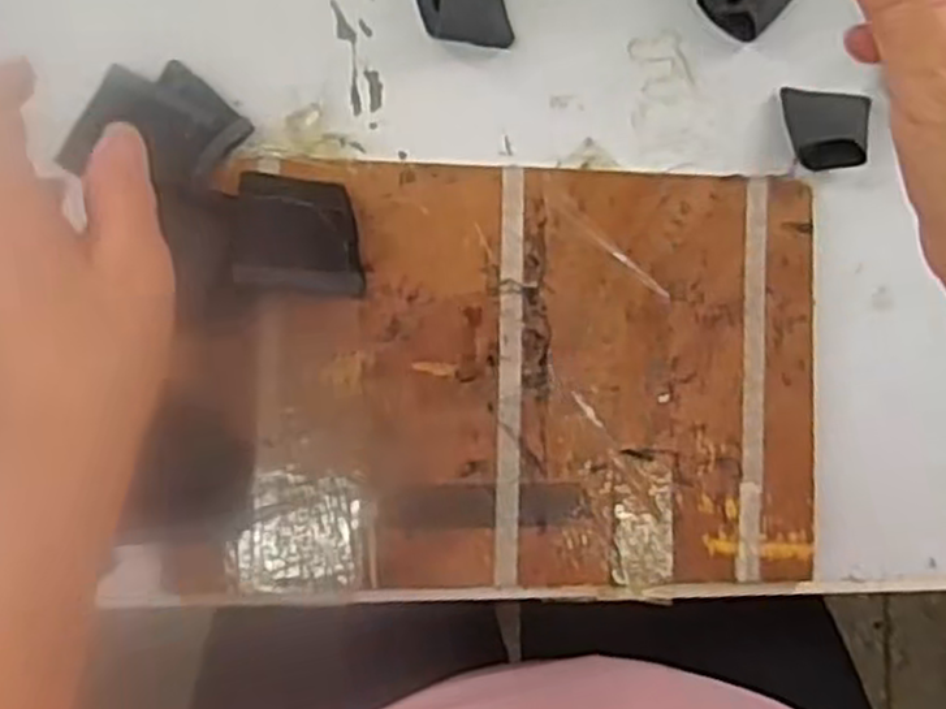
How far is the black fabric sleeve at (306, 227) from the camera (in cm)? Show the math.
Opposite edges: (230, 235), (359, 235)
Real size ≈ 5.3 cm
Apparent size = 359 - 230 = 129 px
Focal length ≈ 1010 px
Distance from the camera = focal length × real size / apparent size = 1010 × 5.3 / 129 = 41.5 cm
